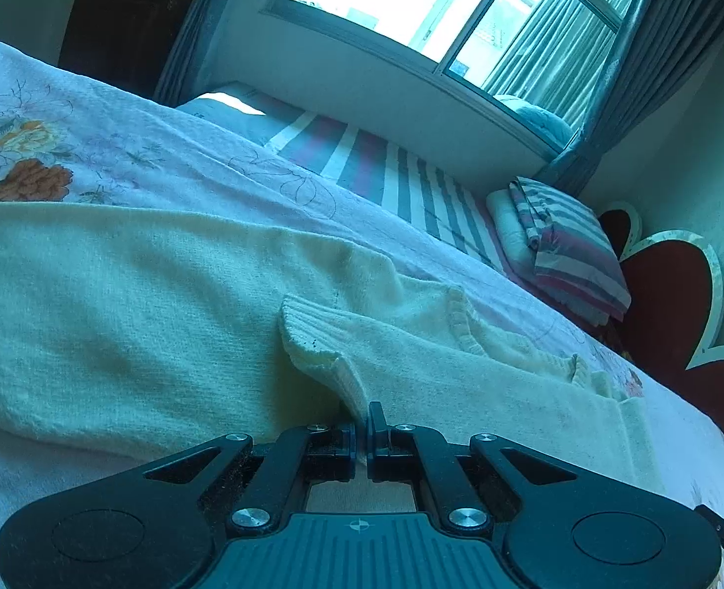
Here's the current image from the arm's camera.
Depth of the spot at pixel column 162, row 82 from the viewer, in m?
Answer:
1.31
How far is the spot at pixel column 534, row 290 located from the spot at pixel column 382, row 50, in m?
Answer:
1.23
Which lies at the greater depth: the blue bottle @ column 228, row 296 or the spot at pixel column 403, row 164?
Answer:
no blue bottle in view
Estimate how far from the lens the flowered bedspread @ column 127, row 142 is. Measure in m.
Answer:
0.21
